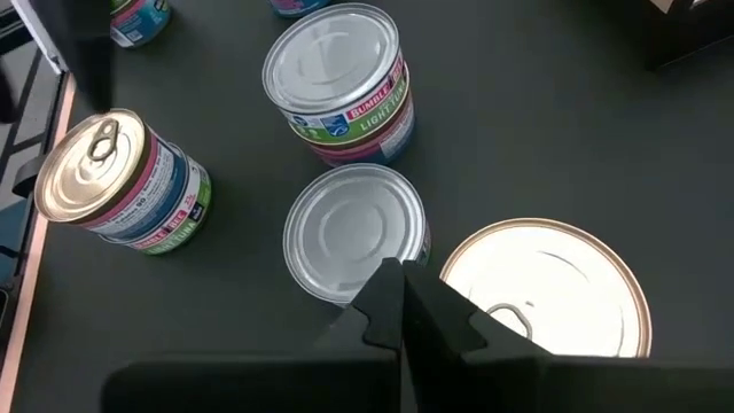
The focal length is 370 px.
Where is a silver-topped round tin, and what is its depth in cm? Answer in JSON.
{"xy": [356, 223], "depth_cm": 21.4}
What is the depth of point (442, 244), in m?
0.230
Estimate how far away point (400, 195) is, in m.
0.212
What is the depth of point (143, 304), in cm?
27.7
